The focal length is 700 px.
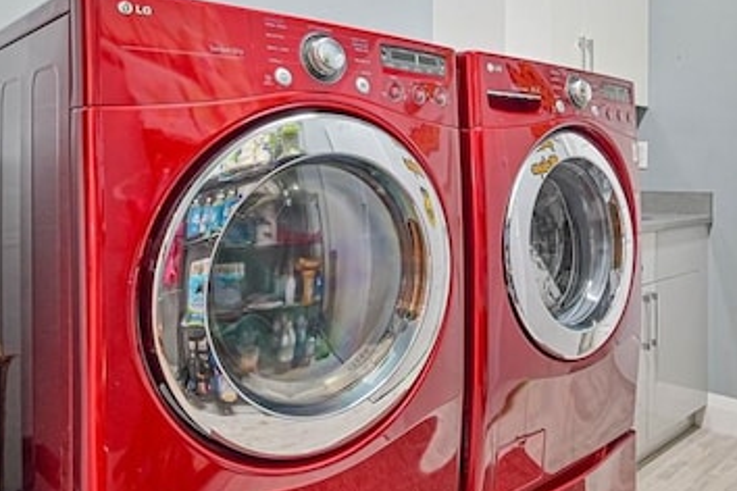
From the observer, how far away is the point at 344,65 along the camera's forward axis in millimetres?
1068

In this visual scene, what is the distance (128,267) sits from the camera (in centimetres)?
92

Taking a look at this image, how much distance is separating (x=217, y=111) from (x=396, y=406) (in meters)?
0.56

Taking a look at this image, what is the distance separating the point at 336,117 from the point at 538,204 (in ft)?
2.01

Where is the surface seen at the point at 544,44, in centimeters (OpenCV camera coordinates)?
(58, -67, 222)

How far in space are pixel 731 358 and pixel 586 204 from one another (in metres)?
1.47

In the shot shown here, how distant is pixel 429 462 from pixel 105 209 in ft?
2.30

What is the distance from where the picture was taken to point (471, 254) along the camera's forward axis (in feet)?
4.18

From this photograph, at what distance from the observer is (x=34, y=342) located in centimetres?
108

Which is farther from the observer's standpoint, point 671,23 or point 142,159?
point 671,23

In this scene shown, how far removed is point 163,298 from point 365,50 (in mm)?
478

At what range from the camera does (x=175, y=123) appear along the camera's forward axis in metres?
0.93

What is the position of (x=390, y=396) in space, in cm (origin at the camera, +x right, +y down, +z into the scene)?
(4, 24, 116)

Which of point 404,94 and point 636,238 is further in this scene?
point 636,238

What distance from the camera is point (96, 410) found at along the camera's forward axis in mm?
925

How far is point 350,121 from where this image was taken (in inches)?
42.2

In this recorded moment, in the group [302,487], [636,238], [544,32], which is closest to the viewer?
[302,487]

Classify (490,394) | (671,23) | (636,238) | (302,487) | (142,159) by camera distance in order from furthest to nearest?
(671,23)
(636,238)
(490,394)
(302,487)
(142,159)

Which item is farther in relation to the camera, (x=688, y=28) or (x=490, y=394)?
(x=688, y=28)

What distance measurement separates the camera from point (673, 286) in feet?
8.03

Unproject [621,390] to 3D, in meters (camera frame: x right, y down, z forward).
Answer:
(0.61, 0.35, 1.65)

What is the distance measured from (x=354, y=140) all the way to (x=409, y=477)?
1.92 ft

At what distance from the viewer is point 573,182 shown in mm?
1538
